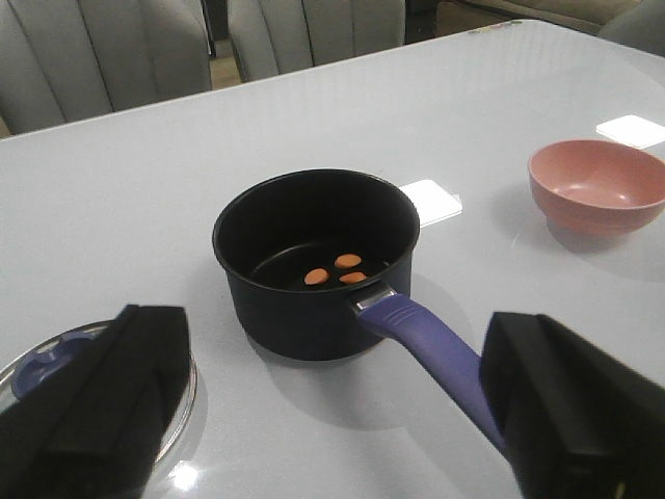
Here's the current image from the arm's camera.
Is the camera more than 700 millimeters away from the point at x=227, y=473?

Nope

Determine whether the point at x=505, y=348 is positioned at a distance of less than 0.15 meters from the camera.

Yep

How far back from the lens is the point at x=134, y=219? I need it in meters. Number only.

0.587

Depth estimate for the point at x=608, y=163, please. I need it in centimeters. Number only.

54.7

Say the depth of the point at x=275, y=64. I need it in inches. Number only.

52.3

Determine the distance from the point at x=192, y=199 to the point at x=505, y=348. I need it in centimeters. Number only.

56.3

